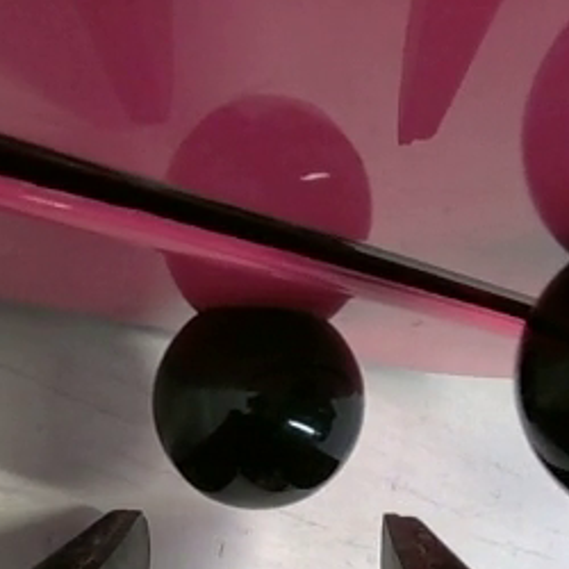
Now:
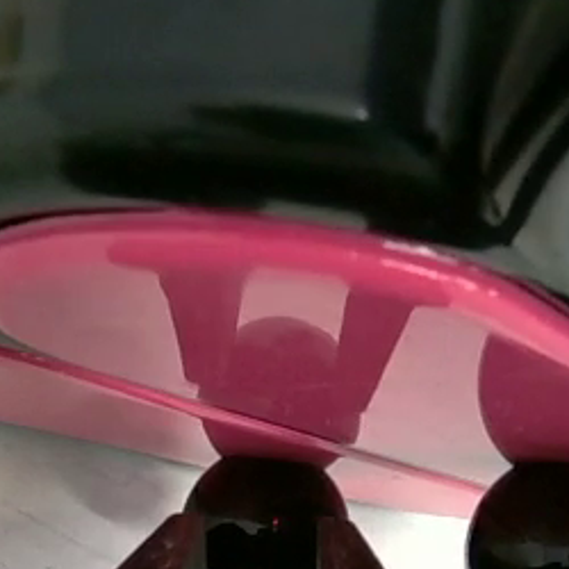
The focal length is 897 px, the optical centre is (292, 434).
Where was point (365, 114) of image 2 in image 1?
out of view
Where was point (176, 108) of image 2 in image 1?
out of view
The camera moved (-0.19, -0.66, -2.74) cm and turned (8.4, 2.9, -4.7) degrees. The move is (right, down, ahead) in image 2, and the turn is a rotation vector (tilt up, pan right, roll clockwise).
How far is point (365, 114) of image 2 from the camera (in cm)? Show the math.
Same point in image 1: out of view, so can't triangulate
Depth by eye ≈ 4.7 cm
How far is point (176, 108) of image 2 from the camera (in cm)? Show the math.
Same point in image 1: out of view, so can't triangulate
Depth by eye ≈ 4.9 cm
